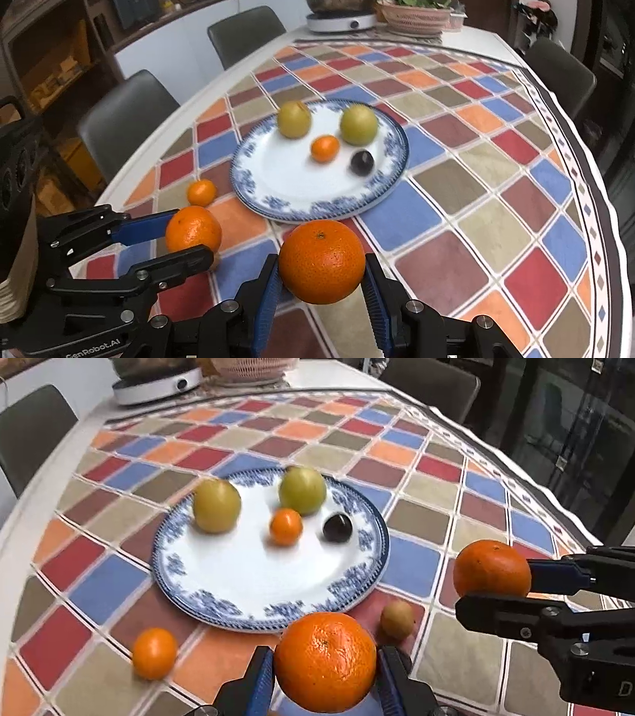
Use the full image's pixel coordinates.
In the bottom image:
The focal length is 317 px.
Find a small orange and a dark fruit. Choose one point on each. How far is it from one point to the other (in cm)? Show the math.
Small orange: at (287, 527), depth ≈ 27.0 cm
Dark fruit: at (338, 527), depth ≈ 28.3 cm
Difference in the image plane ≈ 4.5 cm
Depth difference = 28.3 − 27.0 = 1.3 cm
Straight-line distance = √(difference in the image plane² + depth difference²) = √(4.5² + 1.3²) = 4.7 cm
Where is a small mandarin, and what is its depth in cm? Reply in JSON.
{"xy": [154, 653], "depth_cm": 17.9}
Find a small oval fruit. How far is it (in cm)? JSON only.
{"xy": [397, 620], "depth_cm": 21.8}
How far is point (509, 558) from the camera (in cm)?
13.7
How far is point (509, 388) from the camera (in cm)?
120.9
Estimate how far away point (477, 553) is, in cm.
14.3
